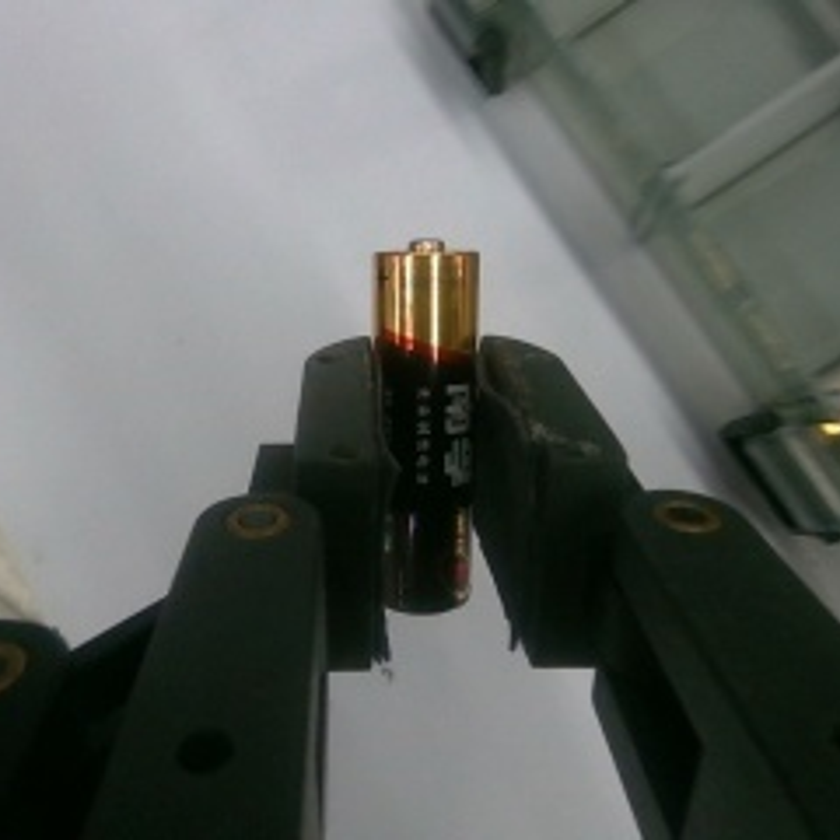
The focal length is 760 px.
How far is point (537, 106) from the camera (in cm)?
17.8
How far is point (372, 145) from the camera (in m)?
0.185
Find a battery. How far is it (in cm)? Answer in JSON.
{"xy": [425, 327], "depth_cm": 8.9}
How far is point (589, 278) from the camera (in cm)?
17.5
